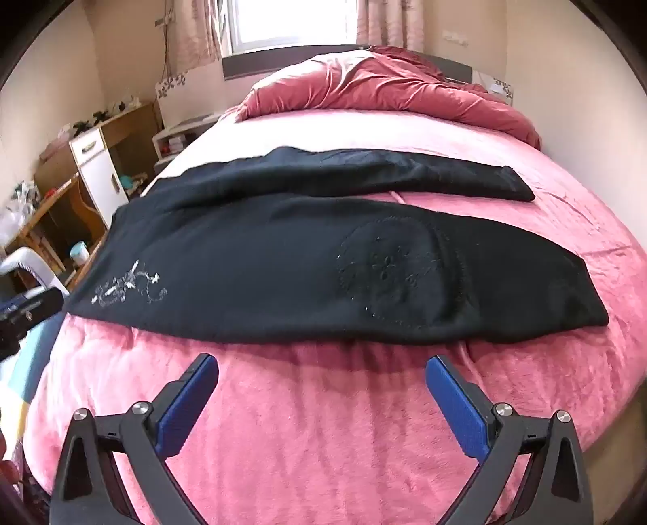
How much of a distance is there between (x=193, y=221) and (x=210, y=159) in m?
0.354

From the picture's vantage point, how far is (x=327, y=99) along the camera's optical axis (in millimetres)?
865

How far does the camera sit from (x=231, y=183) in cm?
33.6

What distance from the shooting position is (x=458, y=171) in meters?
0.398

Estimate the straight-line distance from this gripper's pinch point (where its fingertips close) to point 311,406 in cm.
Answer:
9.1

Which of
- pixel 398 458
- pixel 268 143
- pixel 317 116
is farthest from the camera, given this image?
pixel 317 116

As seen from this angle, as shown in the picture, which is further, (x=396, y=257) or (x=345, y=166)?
(x=345, y=166)

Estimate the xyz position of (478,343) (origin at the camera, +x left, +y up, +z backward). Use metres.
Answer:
(-0.159, -0.063, -0.210)

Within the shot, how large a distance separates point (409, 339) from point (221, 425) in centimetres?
18.5

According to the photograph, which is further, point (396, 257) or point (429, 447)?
point (396, 257)

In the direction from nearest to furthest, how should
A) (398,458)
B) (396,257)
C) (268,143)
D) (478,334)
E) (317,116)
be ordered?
(398,458)
(478,334)
(396,257)
(268,143)
(317,116)

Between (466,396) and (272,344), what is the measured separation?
0.184 m

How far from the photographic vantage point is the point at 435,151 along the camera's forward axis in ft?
1.761

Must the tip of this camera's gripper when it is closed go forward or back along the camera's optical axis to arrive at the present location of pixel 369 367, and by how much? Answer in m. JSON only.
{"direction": "forward", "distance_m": 0.081}

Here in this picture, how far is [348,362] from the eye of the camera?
0.215 m

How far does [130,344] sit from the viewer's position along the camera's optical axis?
0.229 metres

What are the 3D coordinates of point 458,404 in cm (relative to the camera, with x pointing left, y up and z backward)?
(-5.3, -4.7, -7.7)

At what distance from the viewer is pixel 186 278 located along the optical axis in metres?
0.270

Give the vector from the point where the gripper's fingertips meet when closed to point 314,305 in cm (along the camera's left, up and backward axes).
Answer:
(0.7, 1.4, -11.3)

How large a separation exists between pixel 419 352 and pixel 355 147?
50.6cm

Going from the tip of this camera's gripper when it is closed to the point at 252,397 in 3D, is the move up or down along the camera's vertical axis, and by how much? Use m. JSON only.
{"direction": "down", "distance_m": 0.065}

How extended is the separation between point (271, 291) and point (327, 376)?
4.08 inches

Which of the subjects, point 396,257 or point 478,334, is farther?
point 396,257

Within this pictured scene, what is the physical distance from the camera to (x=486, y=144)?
66.1cm

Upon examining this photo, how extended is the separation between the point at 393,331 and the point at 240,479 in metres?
0.187

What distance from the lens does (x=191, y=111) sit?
136.3 cm

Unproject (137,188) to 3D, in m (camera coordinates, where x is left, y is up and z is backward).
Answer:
(1.390, 0.709, -1.411)
